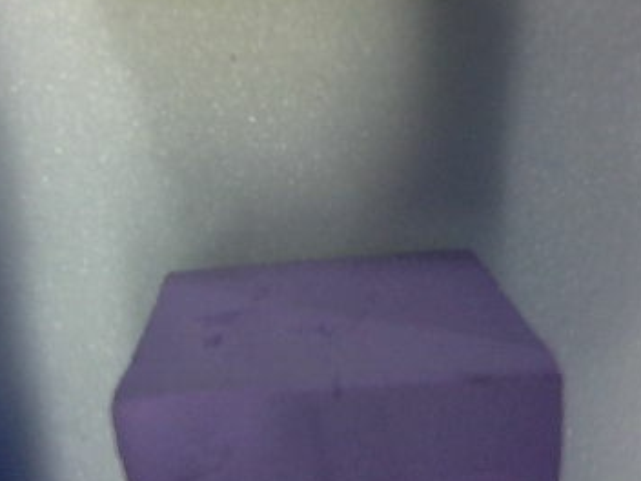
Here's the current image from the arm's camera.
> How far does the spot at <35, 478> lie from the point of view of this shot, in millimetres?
188 mm
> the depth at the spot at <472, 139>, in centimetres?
17.2 cm
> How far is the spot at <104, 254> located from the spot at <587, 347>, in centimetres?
10.4 cm
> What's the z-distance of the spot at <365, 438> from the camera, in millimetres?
104 mm
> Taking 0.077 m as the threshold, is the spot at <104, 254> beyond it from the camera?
Yes
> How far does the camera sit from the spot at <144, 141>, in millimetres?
172 mm
